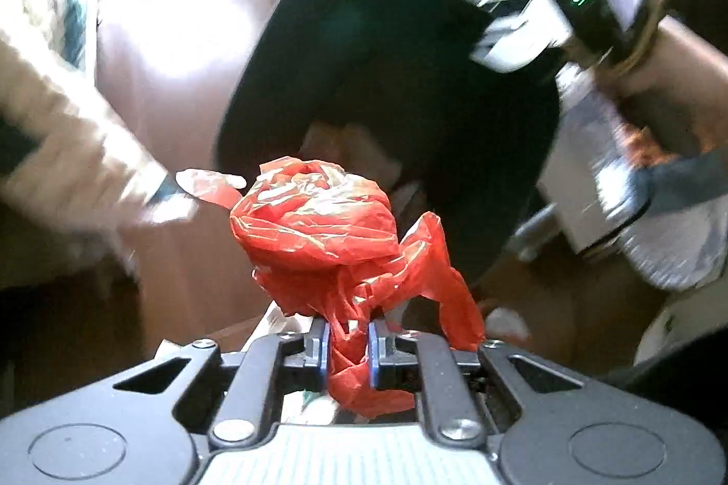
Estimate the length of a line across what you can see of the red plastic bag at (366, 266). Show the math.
Physical span ≈ 6.1 cm
Opposite edges: (296, 312), (438, 219)
Span in the image = √((438 - 296)² + (312 - 219)²) = 170 px
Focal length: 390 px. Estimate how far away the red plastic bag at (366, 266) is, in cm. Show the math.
Depth = focal length × physical span / span in the image = 390 × 6.1 / 170 = 14.0 cm
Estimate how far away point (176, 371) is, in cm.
8.1
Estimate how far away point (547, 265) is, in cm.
59.4
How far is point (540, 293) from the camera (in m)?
0.568
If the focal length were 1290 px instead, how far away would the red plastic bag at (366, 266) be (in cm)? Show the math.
Depth = focal length × physical span / span in the image = 1290 × 6.1 / 170 = 46.3 cm
